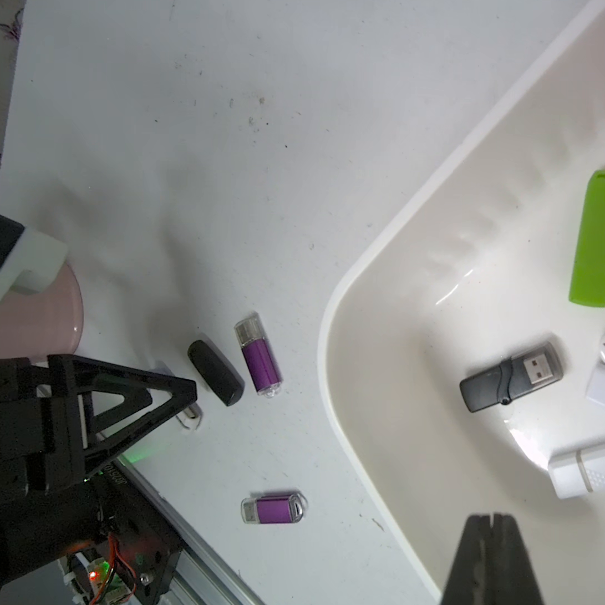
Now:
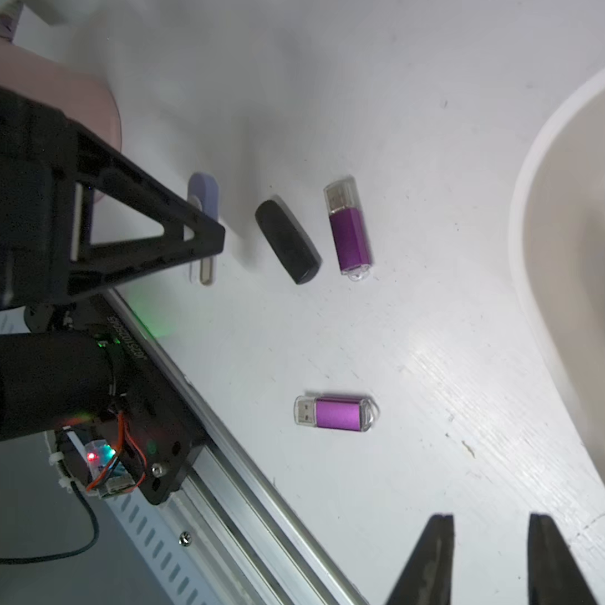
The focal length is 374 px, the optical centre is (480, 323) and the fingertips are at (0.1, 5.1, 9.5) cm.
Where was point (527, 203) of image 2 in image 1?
[327, 364]
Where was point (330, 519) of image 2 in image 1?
[286, 600]
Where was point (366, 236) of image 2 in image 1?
[273, 359]
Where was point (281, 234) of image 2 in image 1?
[210, 366]
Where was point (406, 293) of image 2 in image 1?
[310, 401]
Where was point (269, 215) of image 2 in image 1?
[198, 352]
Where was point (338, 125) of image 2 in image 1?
[239, 272]
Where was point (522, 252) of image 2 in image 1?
[331, 401]
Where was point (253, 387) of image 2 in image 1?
[211, 495]
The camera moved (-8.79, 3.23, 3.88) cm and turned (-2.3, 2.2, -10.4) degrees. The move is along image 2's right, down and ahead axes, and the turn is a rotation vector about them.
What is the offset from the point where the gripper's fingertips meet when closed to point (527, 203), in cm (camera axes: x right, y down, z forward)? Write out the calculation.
In image 1: (327, 364)
Lens distortion: small
Corrected for the turn = (327, 364) rotated by (2.3, -2.2, 10.4) degrees = (307, 320)
Parallax in x = 307 - 527 = -220 px
Pixels from centre = 307 - 480 = -173 px
Depth = (focal length * move right - pixels from centre * move ahead) / parallax = (374 * (-8.79) - (-173) * 3.88) / (-220) = (-3287.46 - (-671.24)) / (-220) = -2616.22 / (-220) = 11.9 cm
Right of the camera ~ 1.5 cm
Down from the camera ~ -3.6 cm
From the fingertips = (right, down, depth) - fingertips = (1.5, -3.6, 11.9) - (0.1, 5.1, 9.5) = (1.4, -8.7, 2.4) cm
Is that point where the fingertips would close? no
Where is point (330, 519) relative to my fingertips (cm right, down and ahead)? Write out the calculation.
In image 1: (286, 600)
Lens distortion: small
Corrected for the turn = (286, 600) rotated by (2.3, -2.2, 10.4) degrees = (227, 543)
Parallax in x = 227 - 330 = -103 px
Pixels from centre = 227 - 480 = -253 px
Depth = (focal length * move right - pixels from centre * move ahead) / parallax = (374 * (-8.79) - (-253) * 3.88) / (-103) = (-3287.46 - (-981.64)) / (-103) = -2305.82 / (-103) = 22.4 cm
Right of the camera ~ -9.0 cm
Down from the camera ~ 11.0 cm
From the fingertips = (right, down, depth) - fingertips = (-9.0, 11.0, 22.4) - (0.1, 5.1, 9.5) = (-9.1, 5.9, 12.9) cm
Is that point where the fingertips would close? no
